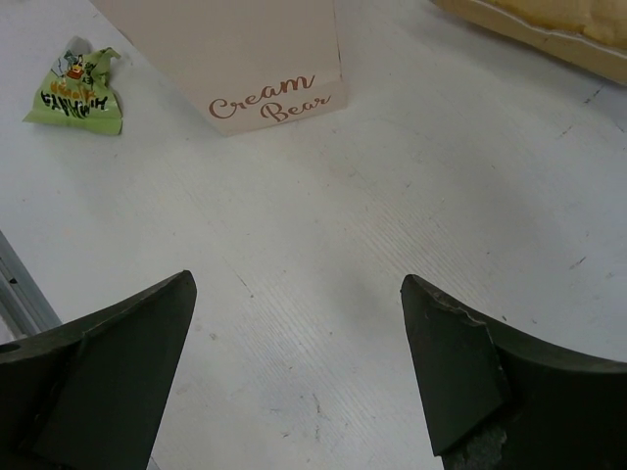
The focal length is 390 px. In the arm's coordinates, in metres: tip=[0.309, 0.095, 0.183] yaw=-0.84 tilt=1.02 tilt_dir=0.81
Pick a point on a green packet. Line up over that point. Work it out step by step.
Green packet: pixel (74, 97)
Going straight down, the gripper lands at: (331, 287)
Gap right in the image ≈ -0.234 m
Gap up in the image ≈ 0.170 m
Image right, in the arm's axes = (cos(yaw), sin(yaw)) = (cos(-0.84), sin(-0.84)) = (0.667, -0.745)
Image up, in the arm's axes = (-sin(yaw), cos(yaw)) = (0.745, 0.667)
Move = gap right × image right + gap up × image up = -0.234 × (0.667, -0.745) + 0.170 × (0.745, 0.667) = (-0.029, 0.288) m
Goal = tip + move = (0.309, 0.095) + (-0.029, 0.288) = (0.280, 0.383) m
Distance to move = √((-0.029)² + 0.288²) = 0.289 m
Lined up already (within 0.02 m)? 0.289 ≥ 0.02, so no
